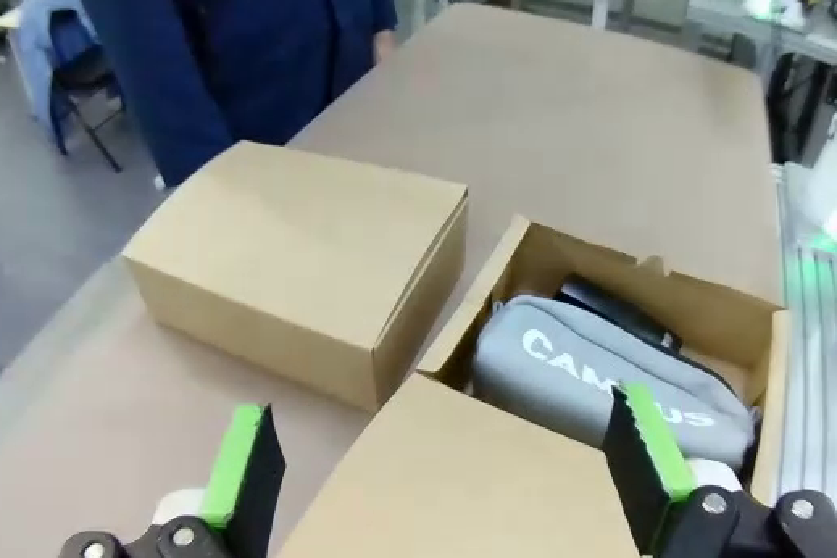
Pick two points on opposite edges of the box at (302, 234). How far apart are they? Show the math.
True size ≈ 18.8 cm
Edge pixels: (251, 361), (334, 158)
Apparent size = √((334 - 251)² + (361 - 158)²) = 219 px
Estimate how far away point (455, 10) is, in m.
1.03
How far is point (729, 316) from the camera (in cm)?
43.6
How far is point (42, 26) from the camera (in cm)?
174.0
